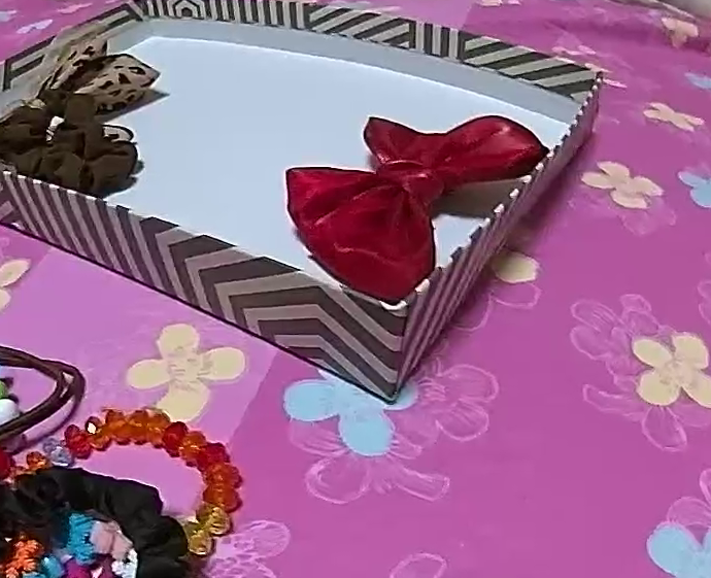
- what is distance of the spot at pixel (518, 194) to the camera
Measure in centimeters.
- 20.8 cm
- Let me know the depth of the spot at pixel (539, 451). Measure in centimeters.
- 17.6 cm
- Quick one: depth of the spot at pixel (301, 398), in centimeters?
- 18.8 cm
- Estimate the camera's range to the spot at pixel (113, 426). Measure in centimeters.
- 17.3 cm
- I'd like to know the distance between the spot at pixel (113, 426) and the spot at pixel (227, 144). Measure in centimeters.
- 17.6 cm
